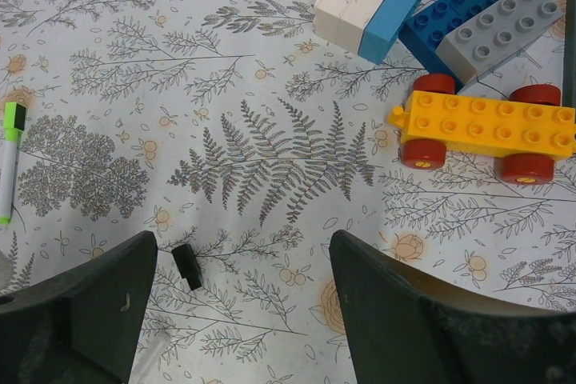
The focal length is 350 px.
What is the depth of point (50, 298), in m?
0.08
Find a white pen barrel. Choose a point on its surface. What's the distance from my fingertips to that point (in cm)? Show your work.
Where the fingertips would meet: pixel (242, 238), depth ≈ 14.9 cm
White pen barrel: pixel (6, 186), depth ≈ 29.3 cm
Ahead = object depth - fingertip depth = 29.3 - 14.9 = 14.4 cm
Right of the fingertips ≈ -20.2 cm
Down from the fingertips ≈ -2.7 cm
Total distance = √(ahead² + right² + down²) = √(14.4² + (-20.2)² + (-2.7)²) = 25.0 cm
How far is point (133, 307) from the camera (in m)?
0.12
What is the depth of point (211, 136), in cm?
27.9
